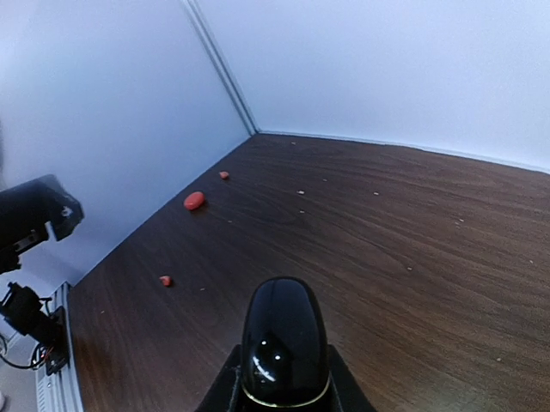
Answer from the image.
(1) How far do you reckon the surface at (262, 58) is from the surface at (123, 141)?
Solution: 40.7 cm
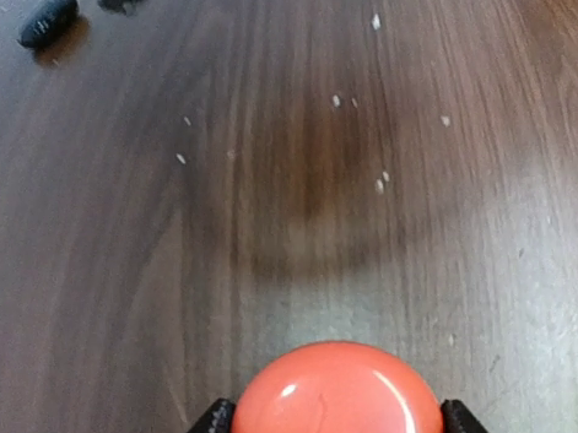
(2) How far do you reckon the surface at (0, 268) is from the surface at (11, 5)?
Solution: 33.6 cm
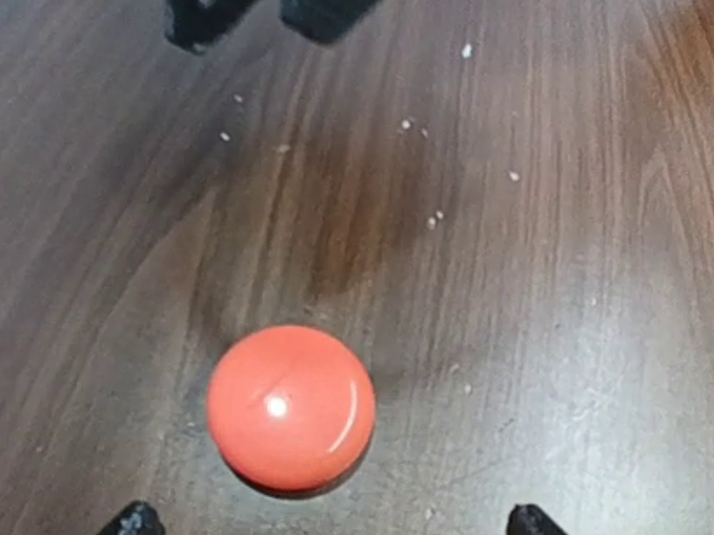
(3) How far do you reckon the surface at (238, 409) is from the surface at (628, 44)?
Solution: 27.4 cm
